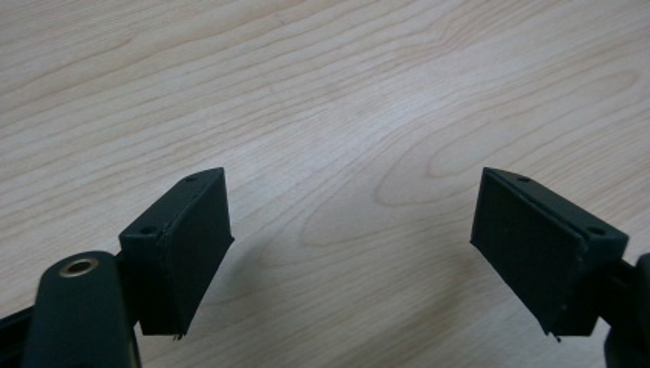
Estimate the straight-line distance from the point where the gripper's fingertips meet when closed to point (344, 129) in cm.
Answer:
3.1

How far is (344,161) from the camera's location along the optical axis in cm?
12.5

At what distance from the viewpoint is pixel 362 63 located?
147 mm

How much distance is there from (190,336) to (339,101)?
100 millimetres

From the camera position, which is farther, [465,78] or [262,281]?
[465,78]

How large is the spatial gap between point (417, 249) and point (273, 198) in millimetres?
53

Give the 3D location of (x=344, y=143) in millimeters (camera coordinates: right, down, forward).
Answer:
(7, -16, 128)

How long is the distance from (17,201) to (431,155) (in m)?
0.154

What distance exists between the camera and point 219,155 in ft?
0.422

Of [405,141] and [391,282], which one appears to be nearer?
[391,282]

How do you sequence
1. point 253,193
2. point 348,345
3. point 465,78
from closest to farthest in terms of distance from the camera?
point 348,345
point 253,193
point 465,78

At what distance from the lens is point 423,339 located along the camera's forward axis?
9.8 centimetres

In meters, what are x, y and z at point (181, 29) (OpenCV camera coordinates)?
(-0.070, -0.075, 0.161)

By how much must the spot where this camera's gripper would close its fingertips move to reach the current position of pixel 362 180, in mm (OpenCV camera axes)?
(4, -3, 9)

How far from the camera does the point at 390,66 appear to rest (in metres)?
0.146

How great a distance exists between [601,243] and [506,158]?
68mm

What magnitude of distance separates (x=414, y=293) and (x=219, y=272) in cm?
6.3

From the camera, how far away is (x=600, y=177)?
0.118 m

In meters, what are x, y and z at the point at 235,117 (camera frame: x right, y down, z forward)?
(-0.037, -0.027, 0.136)

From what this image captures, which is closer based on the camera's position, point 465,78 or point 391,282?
point 391,282

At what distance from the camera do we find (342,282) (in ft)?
0.348

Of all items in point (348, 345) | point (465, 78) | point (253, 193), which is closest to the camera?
point (348, 345)

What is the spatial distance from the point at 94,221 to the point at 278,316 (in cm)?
7.4

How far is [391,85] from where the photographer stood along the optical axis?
0.462ft

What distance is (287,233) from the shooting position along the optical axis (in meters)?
0.114

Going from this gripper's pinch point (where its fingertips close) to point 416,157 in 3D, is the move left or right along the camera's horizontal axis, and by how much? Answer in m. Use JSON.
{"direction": "right", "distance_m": 0.024}

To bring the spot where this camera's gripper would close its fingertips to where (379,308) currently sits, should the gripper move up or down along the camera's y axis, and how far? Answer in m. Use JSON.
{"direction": "down", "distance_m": 0.036}
